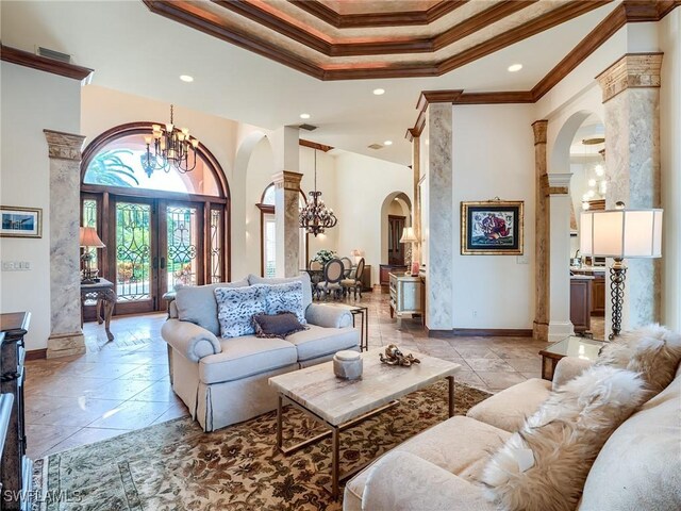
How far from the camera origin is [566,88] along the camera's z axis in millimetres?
4012

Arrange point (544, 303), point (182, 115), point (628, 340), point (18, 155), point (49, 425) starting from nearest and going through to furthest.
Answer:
point (628, 340), point (49, 425), point (18, 155), point (544, 303), point (182, 115)

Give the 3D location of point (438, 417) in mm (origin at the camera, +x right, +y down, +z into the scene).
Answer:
(752, 1240, 2557)

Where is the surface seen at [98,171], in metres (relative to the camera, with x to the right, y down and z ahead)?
(-4.56, -1.57, 6.30)

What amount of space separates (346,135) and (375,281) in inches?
208

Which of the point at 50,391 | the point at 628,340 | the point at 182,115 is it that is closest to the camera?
the point at 628,340

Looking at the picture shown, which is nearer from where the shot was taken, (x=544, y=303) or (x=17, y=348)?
(x=17, y=348)

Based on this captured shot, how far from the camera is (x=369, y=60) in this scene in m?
4.12

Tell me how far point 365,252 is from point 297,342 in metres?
8.22

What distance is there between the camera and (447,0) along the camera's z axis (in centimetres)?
329

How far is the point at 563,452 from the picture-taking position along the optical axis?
81cm

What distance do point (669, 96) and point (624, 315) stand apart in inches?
75.8

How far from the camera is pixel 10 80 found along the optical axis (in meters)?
3.64

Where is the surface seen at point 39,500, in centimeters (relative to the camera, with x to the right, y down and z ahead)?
(-152, 124, 169)

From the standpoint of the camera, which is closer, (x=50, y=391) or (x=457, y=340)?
(x=50, y=391)

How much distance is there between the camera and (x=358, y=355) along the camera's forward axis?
2.16m

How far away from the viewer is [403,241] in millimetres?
6199

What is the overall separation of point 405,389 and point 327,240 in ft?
31.8

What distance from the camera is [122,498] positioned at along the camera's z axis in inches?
67.7

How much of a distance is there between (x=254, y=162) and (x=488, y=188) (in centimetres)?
674

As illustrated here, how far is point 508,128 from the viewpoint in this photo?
478cm

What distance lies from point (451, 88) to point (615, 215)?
302 cm
